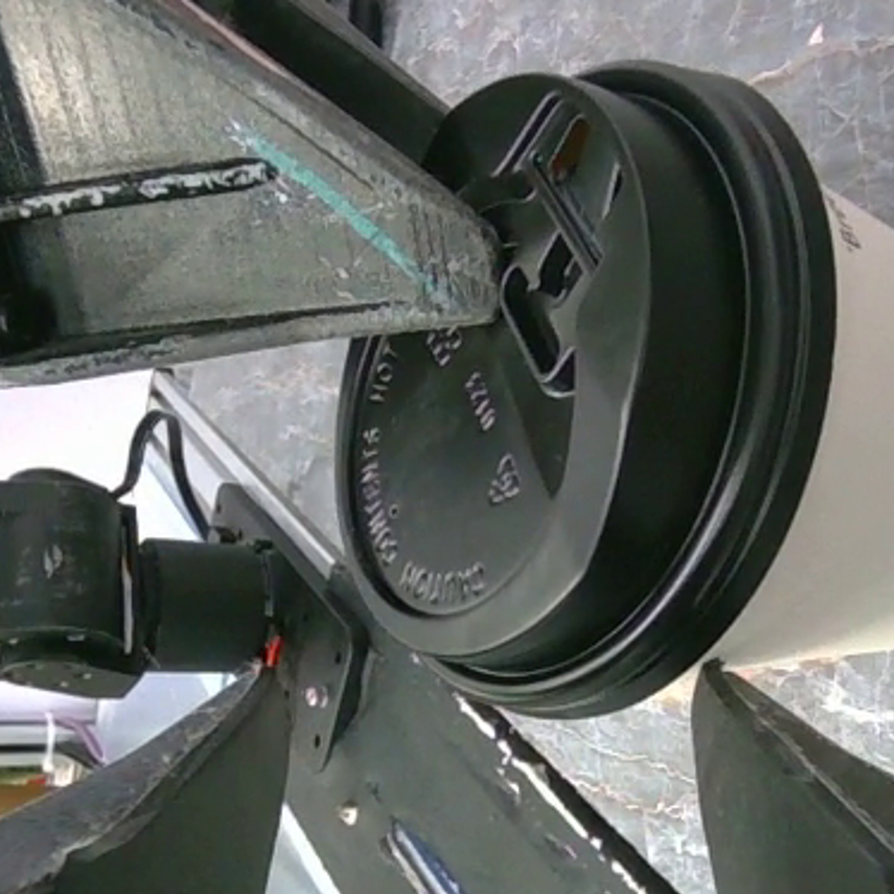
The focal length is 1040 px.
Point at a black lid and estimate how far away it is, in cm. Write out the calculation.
Pixel: (577, 441)
Edges: (489, 698), (686, 73)
Span in the image = √((686 - 489)² + (698 - 73)²) = 655 px
Real span ≈ 8.1 cm
Depth = focal length × real span / span in the image = 1040 × 8.1 / 655 = 12.9 cm
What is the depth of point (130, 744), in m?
0.719
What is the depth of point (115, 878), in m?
0.083
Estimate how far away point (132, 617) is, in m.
0.441
